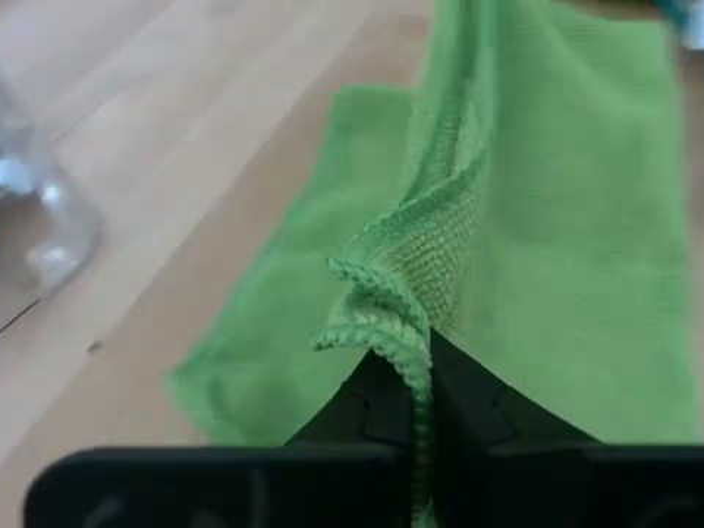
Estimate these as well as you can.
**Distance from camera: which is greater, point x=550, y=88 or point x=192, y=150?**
Point x=192, y=150

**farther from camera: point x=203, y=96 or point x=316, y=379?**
Point x=203, y=96

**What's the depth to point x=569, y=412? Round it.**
15 cm

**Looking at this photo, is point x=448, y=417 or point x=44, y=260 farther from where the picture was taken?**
Point x=44, y=260

